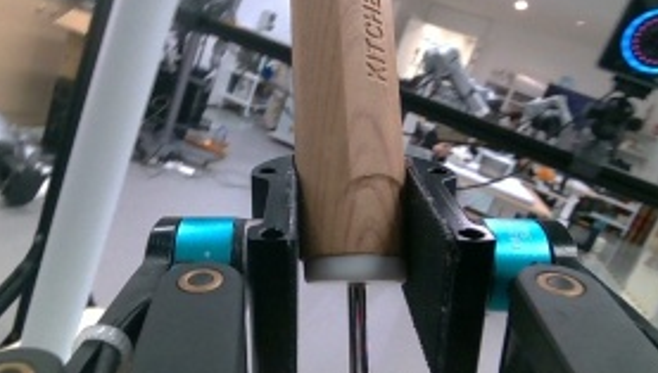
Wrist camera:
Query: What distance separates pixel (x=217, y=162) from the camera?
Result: approx. 3.64 meters
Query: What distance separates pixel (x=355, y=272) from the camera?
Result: approx. 0.09 meters
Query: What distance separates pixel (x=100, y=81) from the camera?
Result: approx. 0.16 meters
